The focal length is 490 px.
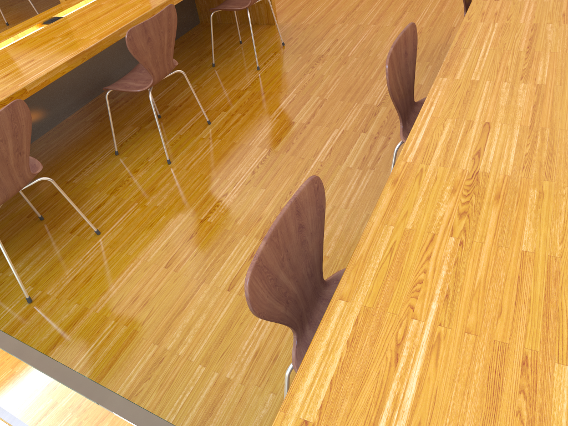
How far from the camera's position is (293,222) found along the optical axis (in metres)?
1.11

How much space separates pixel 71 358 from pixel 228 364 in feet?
1.86

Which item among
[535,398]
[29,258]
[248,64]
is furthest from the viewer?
[248,64]

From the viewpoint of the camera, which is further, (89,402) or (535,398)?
(535,398)

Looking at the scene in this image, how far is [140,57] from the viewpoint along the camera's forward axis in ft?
7.47

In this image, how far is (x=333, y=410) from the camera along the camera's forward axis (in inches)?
31.9

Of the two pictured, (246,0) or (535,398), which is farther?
(246,0)

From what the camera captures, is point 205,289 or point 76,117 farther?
point 76,117

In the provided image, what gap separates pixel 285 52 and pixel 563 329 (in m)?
3.00

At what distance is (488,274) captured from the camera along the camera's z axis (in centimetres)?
98

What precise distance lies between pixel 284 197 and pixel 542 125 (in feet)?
3.77

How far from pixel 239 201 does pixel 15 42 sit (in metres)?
1.48

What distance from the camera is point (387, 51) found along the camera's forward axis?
10.8ft

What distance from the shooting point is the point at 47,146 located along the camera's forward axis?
9.57 ft

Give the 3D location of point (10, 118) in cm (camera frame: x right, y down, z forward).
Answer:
(-96, -33, 173)

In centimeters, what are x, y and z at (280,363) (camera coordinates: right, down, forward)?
(-1, 48, 159)

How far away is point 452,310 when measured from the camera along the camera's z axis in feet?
3.05

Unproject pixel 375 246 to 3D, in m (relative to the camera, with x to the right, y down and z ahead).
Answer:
(0.20, 0.07, 1.08)

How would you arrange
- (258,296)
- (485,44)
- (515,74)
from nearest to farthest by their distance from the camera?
(258,296), (515,74), (485,44)

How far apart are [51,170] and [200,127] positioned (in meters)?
0.85

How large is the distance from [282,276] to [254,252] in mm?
916

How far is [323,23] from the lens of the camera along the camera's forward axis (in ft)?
12.6

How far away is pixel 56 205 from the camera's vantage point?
244cm
